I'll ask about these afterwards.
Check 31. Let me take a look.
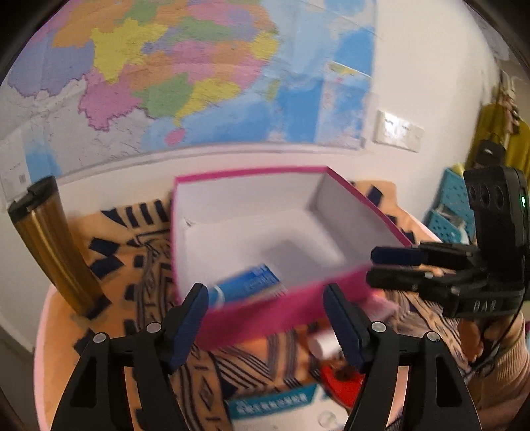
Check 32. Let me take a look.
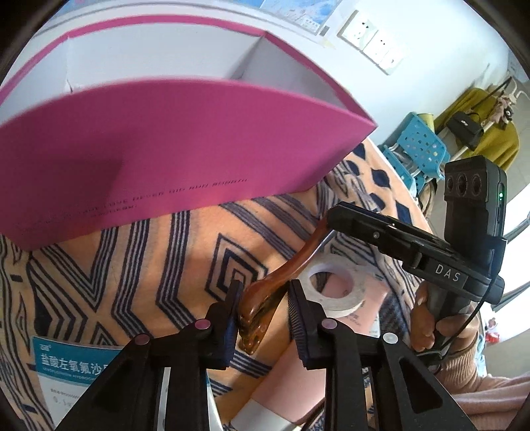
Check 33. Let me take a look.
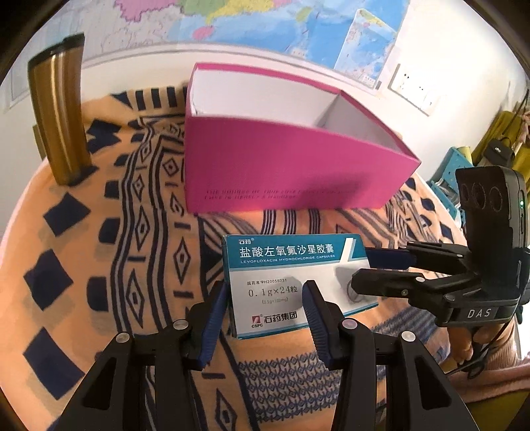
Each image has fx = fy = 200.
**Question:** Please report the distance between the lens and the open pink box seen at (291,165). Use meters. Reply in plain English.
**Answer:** Roughly 0.175 m from the viewpoint.

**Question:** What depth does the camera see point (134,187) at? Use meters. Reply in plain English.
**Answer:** That's 0.192 m.

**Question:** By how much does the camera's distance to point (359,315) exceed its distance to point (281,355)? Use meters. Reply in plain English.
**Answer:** Something like 0.035 m.

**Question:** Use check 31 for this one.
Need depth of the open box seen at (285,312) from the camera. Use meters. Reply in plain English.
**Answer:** Approximately 0.185 m.

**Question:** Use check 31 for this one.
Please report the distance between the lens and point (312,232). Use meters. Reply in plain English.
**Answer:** Maybe 0.385 m.

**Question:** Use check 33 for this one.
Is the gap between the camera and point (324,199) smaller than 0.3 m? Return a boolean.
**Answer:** true

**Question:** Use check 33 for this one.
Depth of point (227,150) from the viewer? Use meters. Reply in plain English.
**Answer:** Somewhere near 0.143 m.

